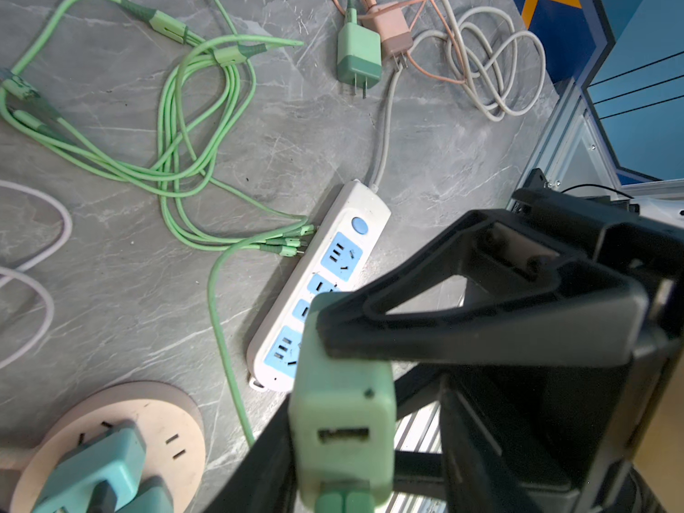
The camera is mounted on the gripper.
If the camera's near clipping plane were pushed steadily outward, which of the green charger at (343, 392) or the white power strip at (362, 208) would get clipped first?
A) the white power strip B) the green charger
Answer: B) the green charger
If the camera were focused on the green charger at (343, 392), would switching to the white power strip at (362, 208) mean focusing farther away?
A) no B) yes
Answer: B) yes
